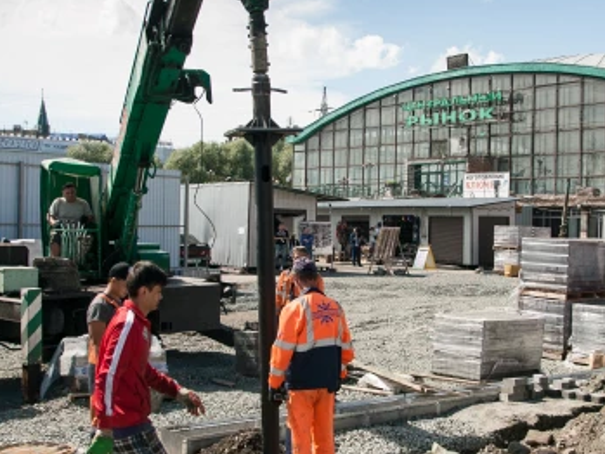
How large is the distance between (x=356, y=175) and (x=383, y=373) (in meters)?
42.6

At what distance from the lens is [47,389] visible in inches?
376

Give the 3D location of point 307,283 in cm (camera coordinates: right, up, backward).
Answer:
(4, -44, -634)

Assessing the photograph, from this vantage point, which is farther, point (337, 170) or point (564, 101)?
point (337, 170)

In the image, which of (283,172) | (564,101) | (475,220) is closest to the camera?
(475,220)

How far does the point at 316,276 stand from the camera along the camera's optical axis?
640 centimetres

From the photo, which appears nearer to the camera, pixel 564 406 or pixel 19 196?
pixel 564 406

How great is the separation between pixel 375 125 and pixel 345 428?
147 ft

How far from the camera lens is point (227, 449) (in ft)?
22.1

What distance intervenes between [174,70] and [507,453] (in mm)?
6799

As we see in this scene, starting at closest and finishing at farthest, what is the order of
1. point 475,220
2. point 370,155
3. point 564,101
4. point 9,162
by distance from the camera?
1. point 9,162
2. point 475,220
3. point 564,101
4. point 370,155

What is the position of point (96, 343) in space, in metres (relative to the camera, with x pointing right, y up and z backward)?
(-1.57, -0.89, -6.32)

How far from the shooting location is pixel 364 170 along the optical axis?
52.0 m

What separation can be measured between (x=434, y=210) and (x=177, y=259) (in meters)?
14.7

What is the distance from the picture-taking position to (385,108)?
167 feet

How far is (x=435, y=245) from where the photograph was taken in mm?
37675

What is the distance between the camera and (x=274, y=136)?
615cm

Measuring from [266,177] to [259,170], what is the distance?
10 cm

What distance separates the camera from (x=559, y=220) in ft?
129

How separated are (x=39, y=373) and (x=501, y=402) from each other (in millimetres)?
5243

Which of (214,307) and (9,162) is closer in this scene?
(214,307)

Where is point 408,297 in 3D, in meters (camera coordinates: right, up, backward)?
(2.86, -1.90, -21.90)

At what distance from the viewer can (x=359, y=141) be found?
171ft
